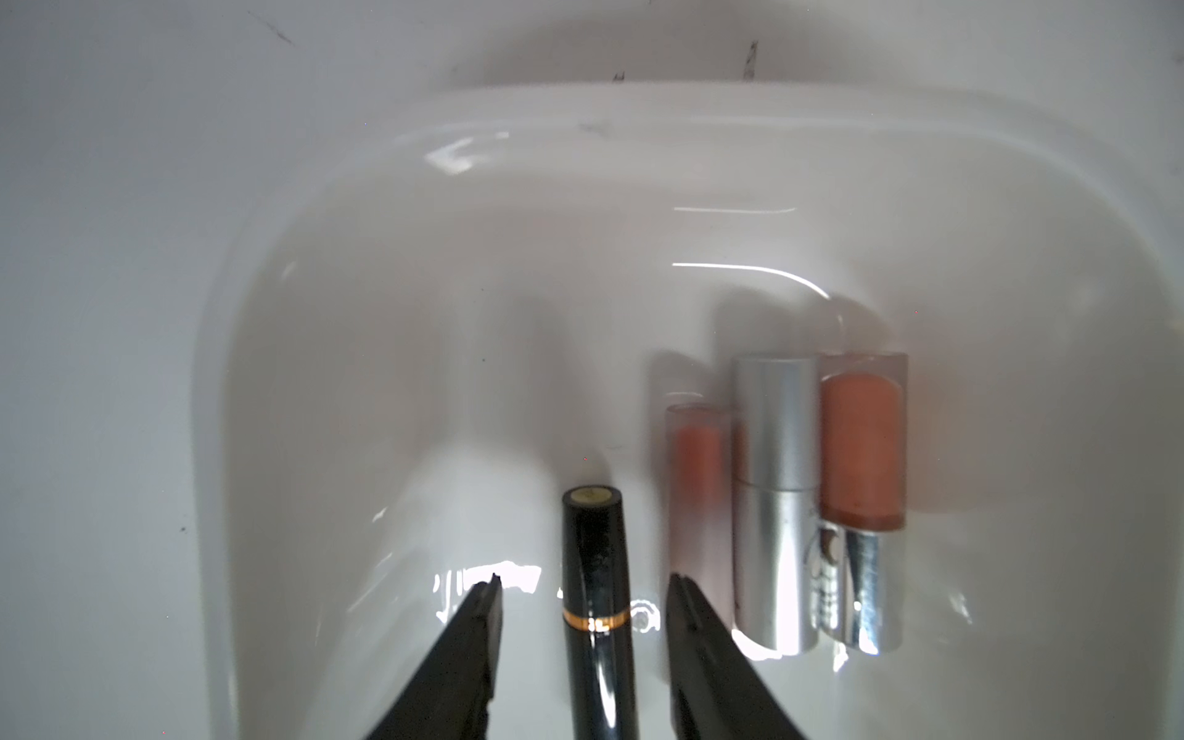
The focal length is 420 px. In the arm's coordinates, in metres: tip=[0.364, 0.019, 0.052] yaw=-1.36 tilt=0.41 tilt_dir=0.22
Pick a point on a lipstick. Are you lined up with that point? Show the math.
Lipstick: at (598, 630)
Going straight down, the gripper lands at: (585, 554)
Offset right in the picture ≈ 0.003 m
Offset up in the picture ≈ -0.020 m
Picture right, in the arm's axes = (cos(yaw), sin(yaw)) = (cos(-1.36), sin(-1.36)) = (0.209, -0.978)
Picture up, in the arm's axes = (-sin(yaw), cos(yaw)) = (0.978, 0.209)
Move = offset right × picture right + offset up × picture up = 0.003 × (0.209, -0.978) + (-0.020) × (0.978, 0.209) = (-0.019, -0.007) m
New position = tip + move = (0.364, 0.019) + (-0.019, -0.007) = (0.345, 0.012) m
Distance to move = √((-0.019)² + (-0.007)²) = 0.02025 m
Lined up (within 0.02 m)? 0.02025 ≥ 0.02, so no
